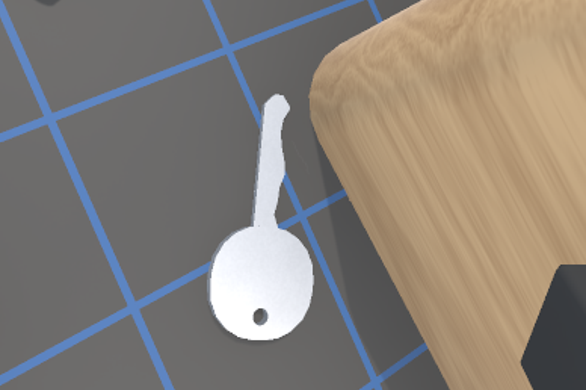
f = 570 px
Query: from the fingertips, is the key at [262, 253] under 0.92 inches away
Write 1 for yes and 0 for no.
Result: 0
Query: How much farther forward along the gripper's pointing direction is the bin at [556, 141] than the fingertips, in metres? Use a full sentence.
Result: The approach depth from the fingertips to the bin at [556, 141] is about 0.015 metres.
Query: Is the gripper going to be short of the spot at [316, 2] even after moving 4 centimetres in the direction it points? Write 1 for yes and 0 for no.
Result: 1
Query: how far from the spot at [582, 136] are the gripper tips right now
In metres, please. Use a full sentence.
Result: Measured from the fingertips, the spot at [582, 136] is 0.057 metres away.
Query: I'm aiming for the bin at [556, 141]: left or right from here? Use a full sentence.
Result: The bin at [556, 141] lies to the gripper's right.
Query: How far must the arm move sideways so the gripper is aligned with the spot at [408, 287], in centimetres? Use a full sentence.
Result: The TCP must translate sideways to align with the spot at [408, 287], by 4.4 centimetres right.
